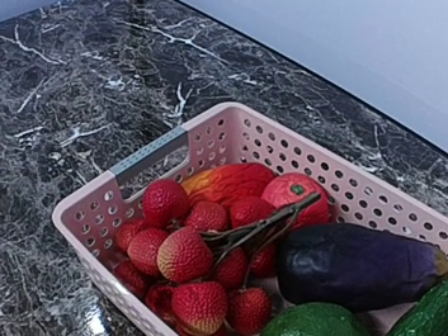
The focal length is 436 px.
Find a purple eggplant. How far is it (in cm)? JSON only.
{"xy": [355, 264], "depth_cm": 30.6}
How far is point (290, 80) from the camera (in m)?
0.618
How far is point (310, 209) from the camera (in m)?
0.359
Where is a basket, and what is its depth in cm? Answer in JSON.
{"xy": [89, 219], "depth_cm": 32.1}
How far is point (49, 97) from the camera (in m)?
0.540
